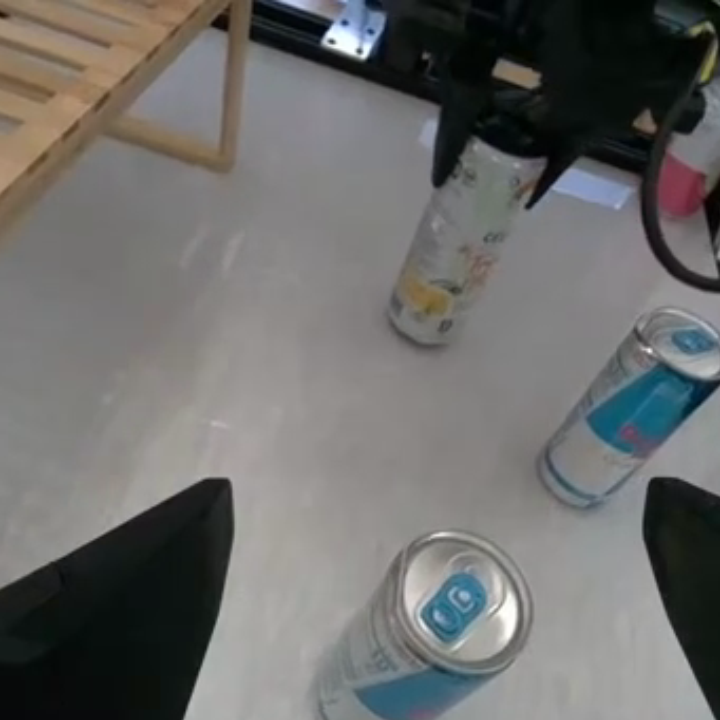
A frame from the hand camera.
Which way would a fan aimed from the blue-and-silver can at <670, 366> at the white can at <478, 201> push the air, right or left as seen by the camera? left
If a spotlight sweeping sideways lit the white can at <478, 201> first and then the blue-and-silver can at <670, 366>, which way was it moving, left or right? right
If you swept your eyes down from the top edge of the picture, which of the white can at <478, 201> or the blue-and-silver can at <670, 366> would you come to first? the white can
